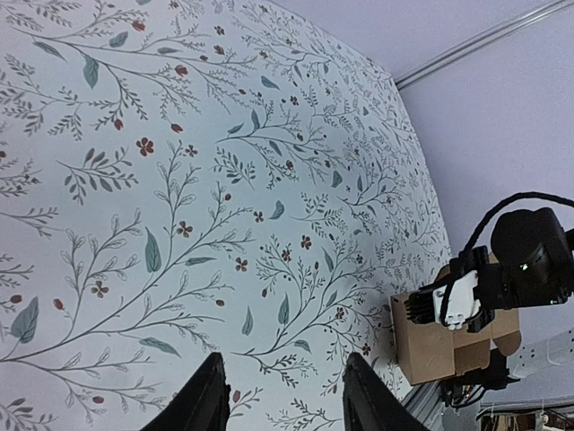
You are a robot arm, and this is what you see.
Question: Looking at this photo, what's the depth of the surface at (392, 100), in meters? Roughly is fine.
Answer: 0.71 m.

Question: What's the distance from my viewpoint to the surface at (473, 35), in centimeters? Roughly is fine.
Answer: That's 64 cm.

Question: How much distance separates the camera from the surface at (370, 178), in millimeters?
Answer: Somewhere near 495 mm.

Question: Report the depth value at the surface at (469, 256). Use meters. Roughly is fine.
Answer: I'd estimate 0.31 m.

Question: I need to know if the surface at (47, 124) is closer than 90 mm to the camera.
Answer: no

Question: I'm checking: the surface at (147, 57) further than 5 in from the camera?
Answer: yes

